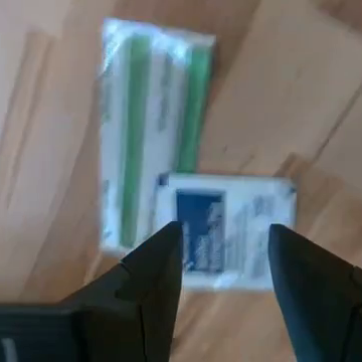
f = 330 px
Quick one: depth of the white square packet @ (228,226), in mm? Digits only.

126

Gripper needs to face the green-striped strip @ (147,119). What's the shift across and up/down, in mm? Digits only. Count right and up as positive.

[-30, 37]

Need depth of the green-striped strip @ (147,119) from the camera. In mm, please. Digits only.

115

